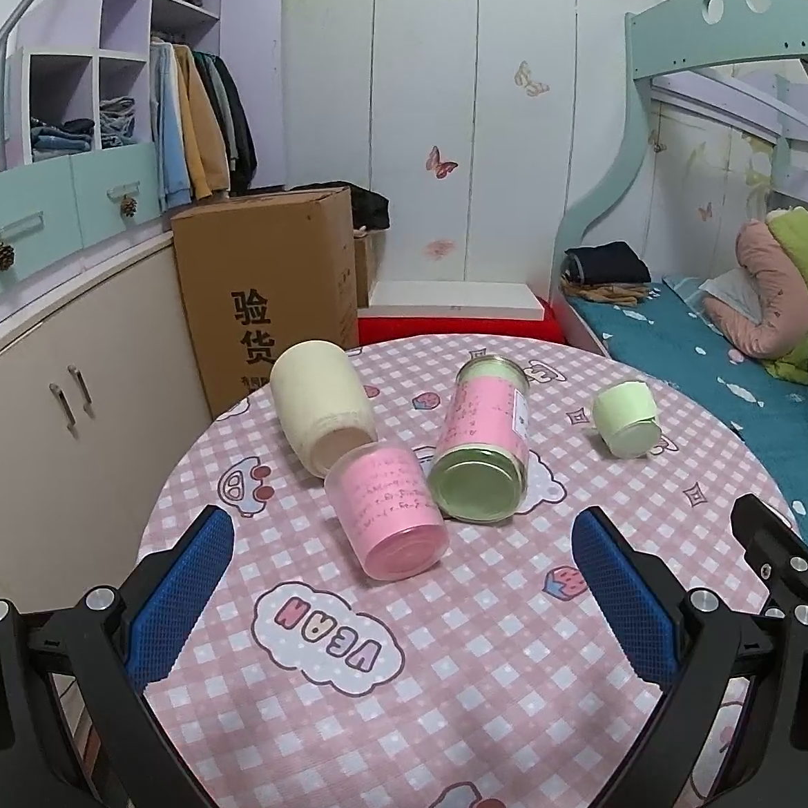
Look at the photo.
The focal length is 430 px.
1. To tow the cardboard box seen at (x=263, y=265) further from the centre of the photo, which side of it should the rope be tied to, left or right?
left
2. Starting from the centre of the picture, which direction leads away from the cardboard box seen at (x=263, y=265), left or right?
right
